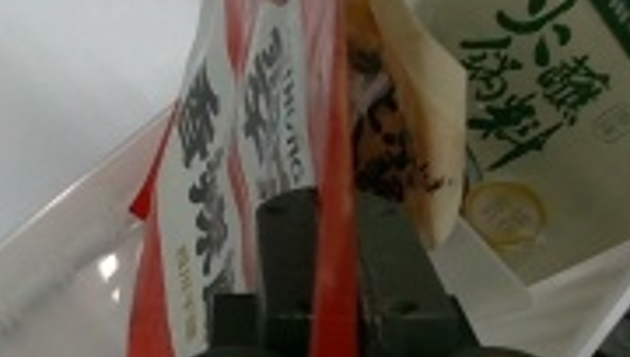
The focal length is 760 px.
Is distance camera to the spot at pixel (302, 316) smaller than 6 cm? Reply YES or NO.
NO

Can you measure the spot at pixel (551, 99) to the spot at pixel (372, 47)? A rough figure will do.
Around 9 cm, point to point.

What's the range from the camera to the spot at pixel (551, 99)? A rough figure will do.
About 26 cm.

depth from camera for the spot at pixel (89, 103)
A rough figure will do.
31 cm, roughly.

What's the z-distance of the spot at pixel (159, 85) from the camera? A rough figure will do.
It's 32 cm away.

